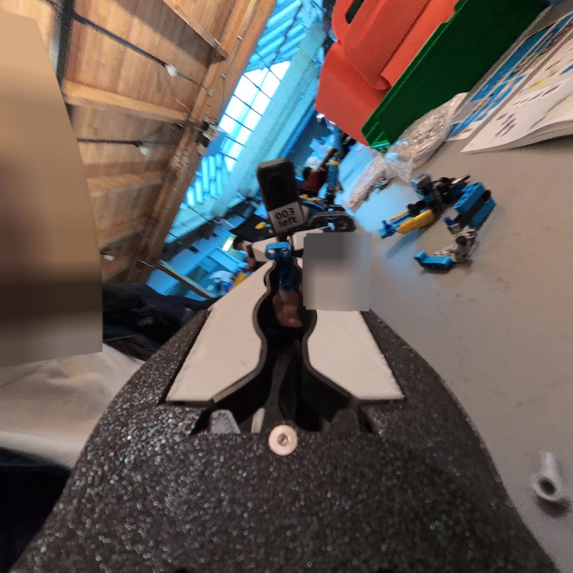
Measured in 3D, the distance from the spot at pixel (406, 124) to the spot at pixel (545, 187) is 37.0 cm.
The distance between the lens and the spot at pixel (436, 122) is 35.4 cm.
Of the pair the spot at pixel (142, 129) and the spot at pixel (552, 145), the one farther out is the spot at pixel (142, 129).
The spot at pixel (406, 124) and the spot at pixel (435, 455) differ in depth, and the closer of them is the spot at pixel (435, 455).
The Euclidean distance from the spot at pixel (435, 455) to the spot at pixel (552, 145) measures 27.0 cm.
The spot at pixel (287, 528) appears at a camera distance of 4.0 cm.
